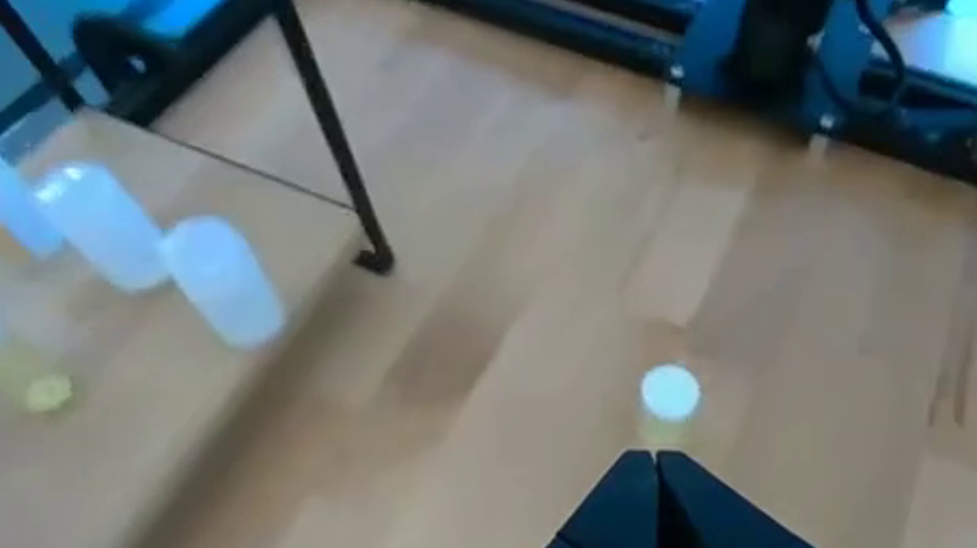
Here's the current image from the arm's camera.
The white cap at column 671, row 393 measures 2.7 centimetres across.
